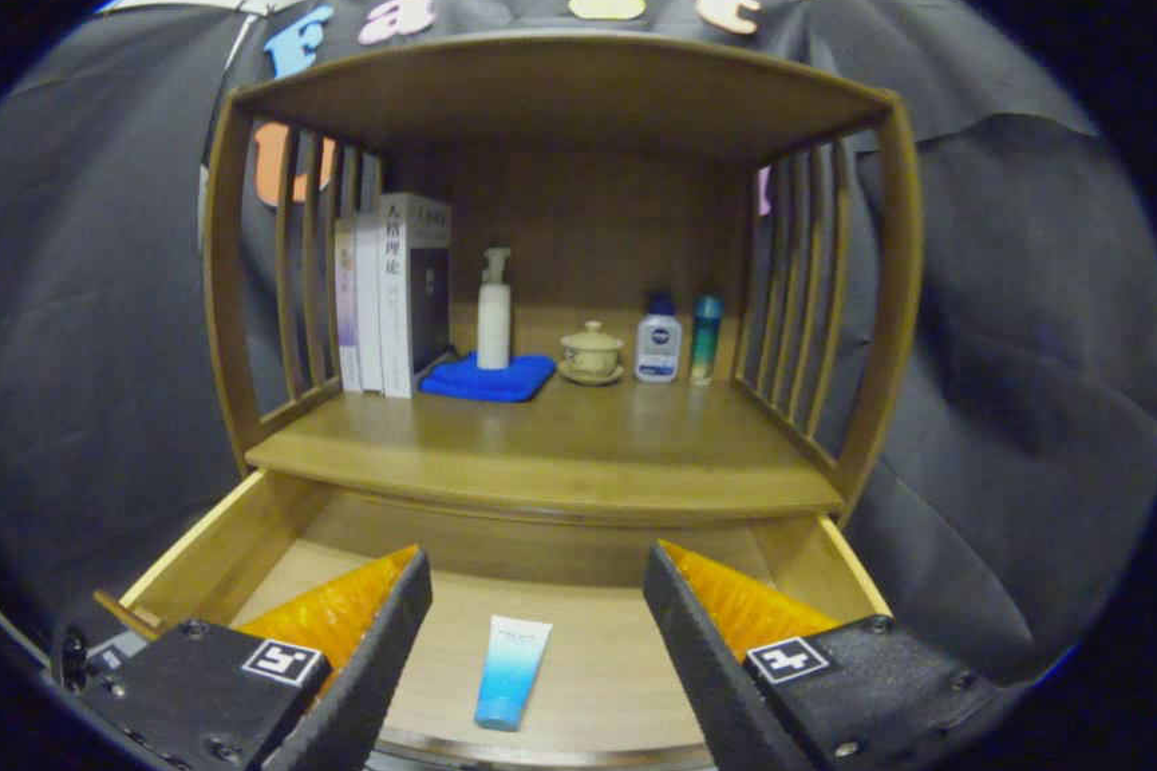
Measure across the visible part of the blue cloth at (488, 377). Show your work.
Real size ≈ 15.1 cm
Endpoints: (426, 376), (547, 378)
Apparent size = √((547 − 426)² + (378 − 376)²) = 121 px
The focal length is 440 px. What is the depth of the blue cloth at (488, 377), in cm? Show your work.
Distance = focal length × real size ÷ apparent size = 440 × 15.1 ÷ 121 = 54.9 cm
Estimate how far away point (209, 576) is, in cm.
24.8
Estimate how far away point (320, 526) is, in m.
0.411
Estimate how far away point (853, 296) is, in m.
0.795
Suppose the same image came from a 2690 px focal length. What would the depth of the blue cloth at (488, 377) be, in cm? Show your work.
Distance = focal length × real size ÷ apparent size = 2690 × 15.1 ÷ 121 = 335.7 cm
